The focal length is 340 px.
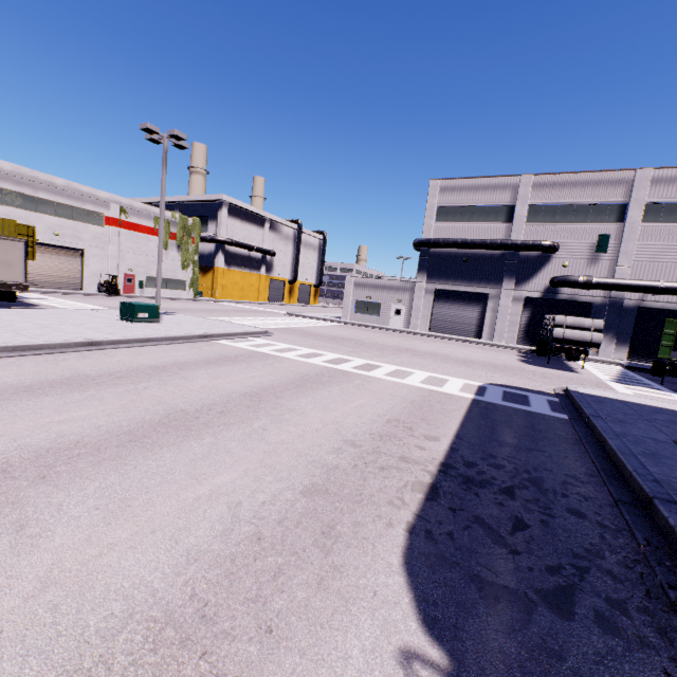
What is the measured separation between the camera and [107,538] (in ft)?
11.7

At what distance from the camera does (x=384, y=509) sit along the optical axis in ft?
15.1

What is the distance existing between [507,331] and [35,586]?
33.8 m

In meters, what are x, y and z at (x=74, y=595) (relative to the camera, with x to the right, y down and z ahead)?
(-2.27, 2.21, 2.92)

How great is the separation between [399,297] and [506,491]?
3120 centimetres

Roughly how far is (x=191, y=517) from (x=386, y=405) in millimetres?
6060

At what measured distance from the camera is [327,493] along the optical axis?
15.9 feet

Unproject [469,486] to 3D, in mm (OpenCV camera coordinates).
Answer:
(2117, 2391, 5484)

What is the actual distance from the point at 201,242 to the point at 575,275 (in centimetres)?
5052

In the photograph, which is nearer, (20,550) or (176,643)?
(176,643)

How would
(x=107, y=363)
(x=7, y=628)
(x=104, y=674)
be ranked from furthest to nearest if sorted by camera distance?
(x=107, y=363)
(x=7, y=628)
(x=104, y=674)

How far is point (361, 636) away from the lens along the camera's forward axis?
2840mm

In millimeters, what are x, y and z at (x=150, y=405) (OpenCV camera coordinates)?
(-4073, 1457, 7344)

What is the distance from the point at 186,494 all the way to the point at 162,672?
7.17ft

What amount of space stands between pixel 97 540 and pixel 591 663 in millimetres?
4726

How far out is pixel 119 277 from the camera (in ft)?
130

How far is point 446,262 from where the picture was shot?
33281 millimetres

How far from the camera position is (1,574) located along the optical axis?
3.02m

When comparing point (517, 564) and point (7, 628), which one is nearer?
point (7, 628)

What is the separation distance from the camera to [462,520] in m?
4.55

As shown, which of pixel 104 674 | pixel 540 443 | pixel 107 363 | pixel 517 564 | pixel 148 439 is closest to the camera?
pixel 104 674

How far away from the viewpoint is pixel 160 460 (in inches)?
205
